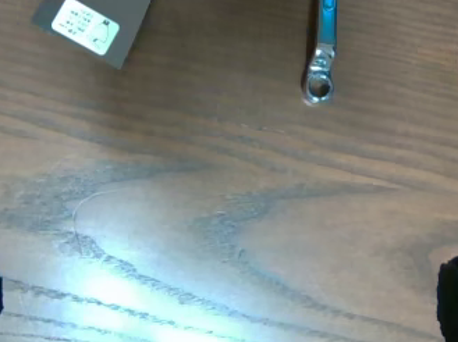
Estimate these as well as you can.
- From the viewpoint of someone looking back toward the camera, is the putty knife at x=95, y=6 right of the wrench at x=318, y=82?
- Yes
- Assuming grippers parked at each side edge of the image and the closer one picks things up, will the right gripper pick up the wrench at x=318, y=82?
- Yes
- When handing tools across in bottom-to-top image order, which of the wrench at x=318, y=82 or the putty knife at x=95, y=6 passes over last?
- The putty knife
